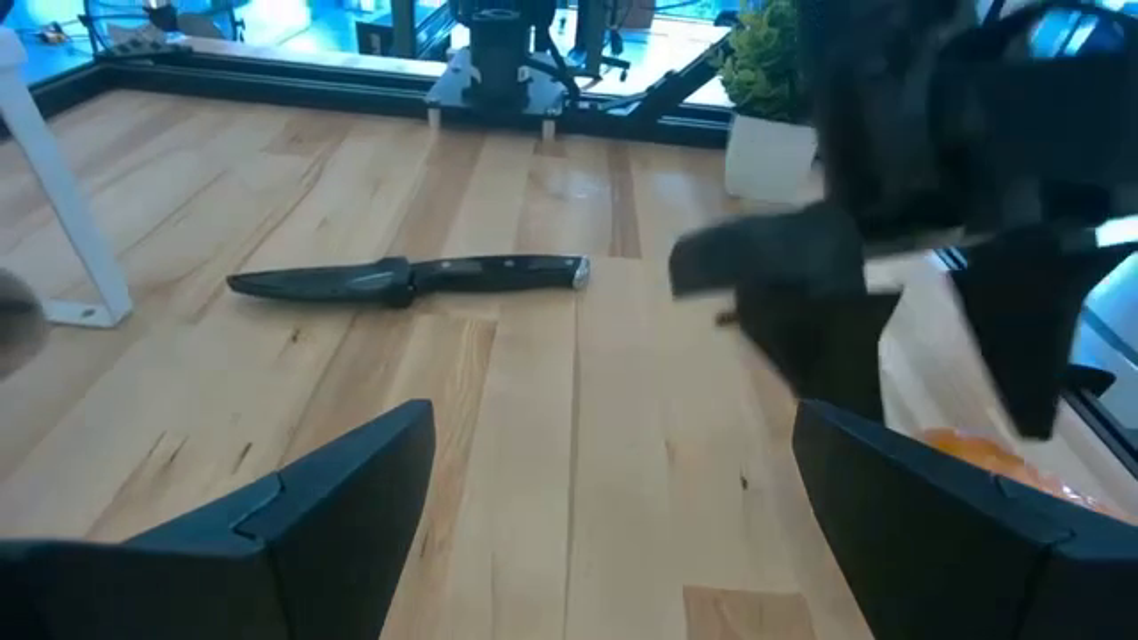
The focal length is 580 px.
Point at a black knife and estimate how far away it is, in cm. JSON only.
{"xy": [384, 283], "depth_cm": 31.7}
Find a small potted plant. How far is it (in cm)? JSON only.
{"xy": [760, 70], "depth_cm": 41.3}
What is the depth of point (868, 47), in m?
0.188
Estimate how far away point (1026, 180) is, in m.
0.169
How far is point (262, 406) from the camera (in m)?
0.259
